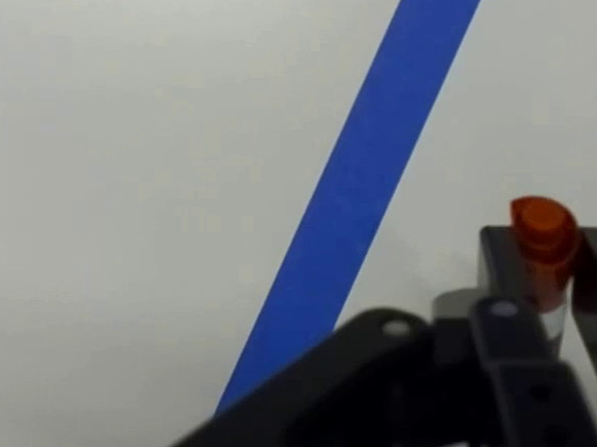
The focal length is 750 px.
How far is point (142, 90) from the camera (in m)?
0.225
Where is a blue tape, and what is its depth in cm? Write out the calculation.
Position in the image: (403, 53)
Edges: (355, 100), (421, 129)
Apparent size = √((421 - 355)² + (129 - 100)²) = 72 px
Physical size ≈ 2.3 cm
Distance = focal length × physical size / apparent size = 750 × 2.3 / 72 = 24.0 cm
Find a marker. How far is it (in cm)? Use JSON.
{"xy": [545, 225], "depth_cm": 16.1}
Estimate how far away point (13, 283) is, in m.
0.223
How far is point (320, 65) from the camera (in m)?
0.235
